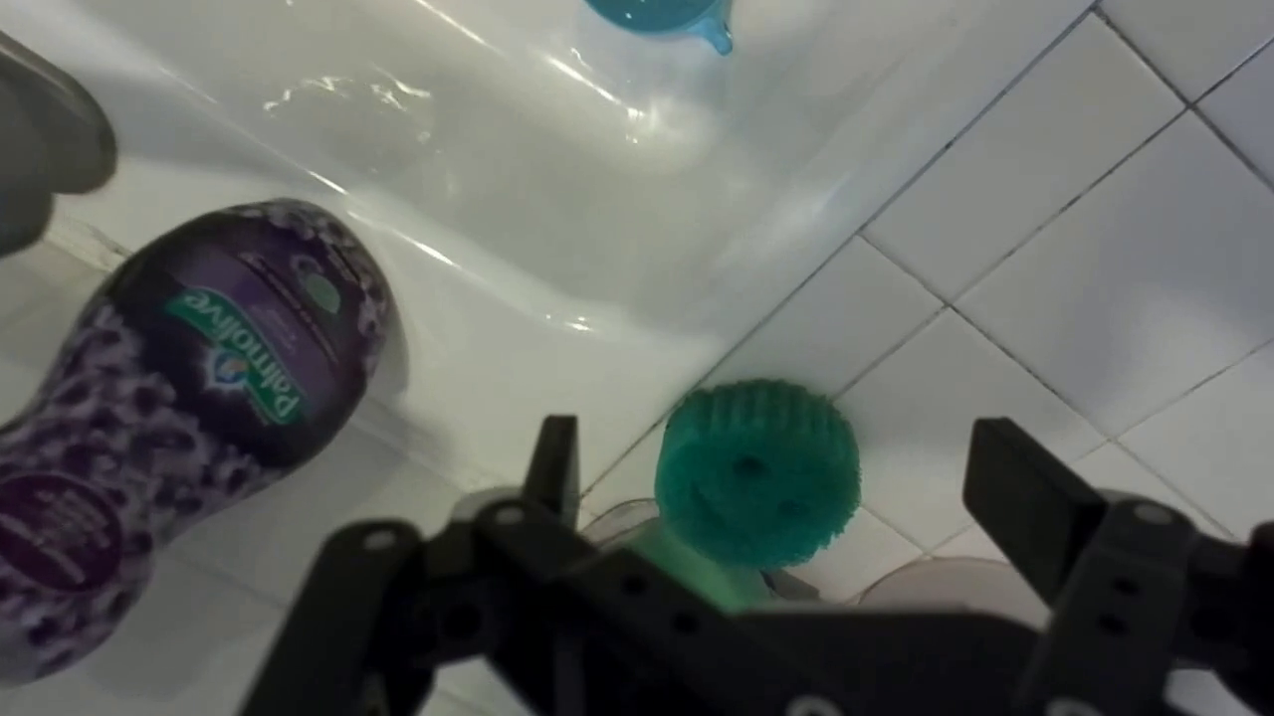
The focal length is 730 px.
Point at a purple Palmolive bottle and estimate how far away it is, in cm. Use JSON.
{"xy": [205, 384], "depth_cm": 26.1}
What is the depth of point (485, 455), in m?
0.41
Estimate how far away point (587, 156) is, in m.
0.48
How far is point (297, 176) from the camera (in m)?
0.34
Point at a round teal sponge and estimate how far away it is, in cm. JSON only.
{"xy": [758, 458], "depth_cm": 33.3}
